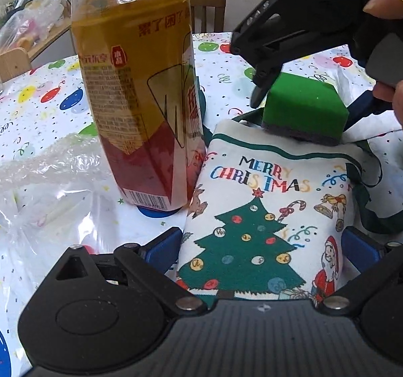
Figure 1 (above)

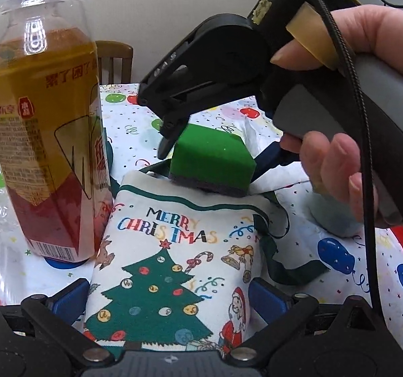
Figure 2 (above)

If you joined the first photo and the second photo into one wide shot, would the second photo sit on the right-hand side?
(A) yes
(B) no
(A) yes
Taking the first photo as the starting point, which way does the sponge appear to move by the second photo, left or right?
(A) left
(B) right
(A) left
